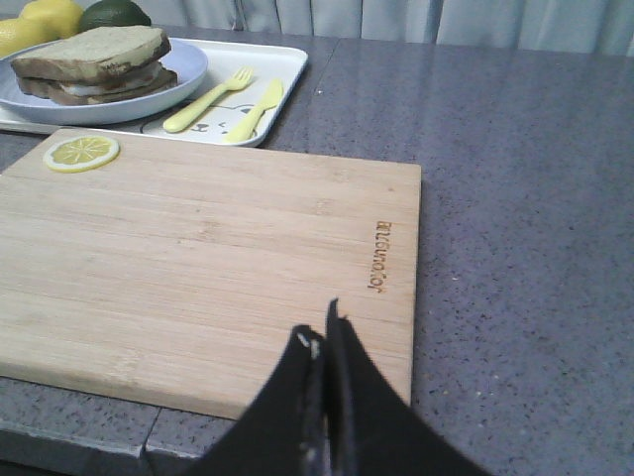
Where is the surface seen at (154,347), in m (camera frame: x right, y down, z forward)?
(-0.085, 0.064, 0.261)

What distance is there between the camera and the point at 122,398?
25.4 cm

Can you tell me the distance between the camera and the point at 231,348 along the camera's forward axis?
0.260 meters

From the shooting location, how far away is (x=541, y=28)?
668 mm

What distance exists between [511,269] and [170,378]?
0.229 m

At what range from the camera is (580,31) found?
0.661 m

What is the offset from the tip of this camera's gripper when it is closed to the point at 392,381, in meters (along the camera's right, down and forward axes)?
(0.036, 0.045, 0.128)

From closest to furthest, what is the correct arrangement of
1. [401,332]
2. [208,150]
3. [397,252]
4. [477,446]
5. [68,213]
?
[477,446] < [401,332] < [397,252] < [68,213] < [208,150]

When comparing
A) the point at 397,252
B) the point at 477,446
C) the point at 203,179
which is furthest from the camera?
the point at 203,179

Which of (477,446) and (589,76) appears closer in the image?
(477,446)

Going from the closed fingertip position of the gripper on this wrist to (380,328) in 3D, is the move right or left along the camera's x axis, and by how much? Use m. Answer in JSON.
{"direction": "right", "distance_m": 0.034}

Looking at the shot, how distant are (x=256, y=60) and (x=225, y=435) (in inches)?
24.09

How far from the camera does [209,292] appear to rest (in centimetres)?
29.3

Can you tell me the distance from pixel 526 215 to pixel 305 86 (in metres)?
0.309

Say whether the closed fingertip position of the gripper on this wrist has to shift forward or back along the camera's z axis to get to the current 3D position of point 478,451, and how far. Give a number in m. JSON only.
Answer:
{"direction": "forward", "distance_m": 0.118}

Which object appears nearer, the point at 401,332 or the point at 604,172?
the point at 401,332

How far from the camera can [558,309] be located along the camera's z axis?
1.000 ft

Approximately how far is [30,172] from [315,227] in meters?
0.240

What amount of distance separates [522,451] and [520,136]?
33.7 cm

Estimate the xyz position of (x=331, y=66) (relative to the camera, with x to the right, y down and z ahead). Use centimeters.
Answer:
(2.3, -20.6, 63.2)

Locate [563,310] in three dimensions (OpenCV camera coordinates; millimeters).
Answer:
(154, 52, 304)

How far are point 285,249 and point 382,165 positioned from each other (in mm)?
131

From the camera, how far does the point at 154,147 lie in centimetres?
42.8

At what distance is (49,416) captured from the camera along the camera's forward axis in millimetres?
249

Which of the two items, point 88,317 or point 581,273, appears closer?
point 88,317

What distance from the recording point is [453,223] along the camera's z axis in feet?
1.222

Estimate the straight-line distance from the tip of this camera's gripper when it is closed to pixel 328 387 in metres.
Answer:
0.022
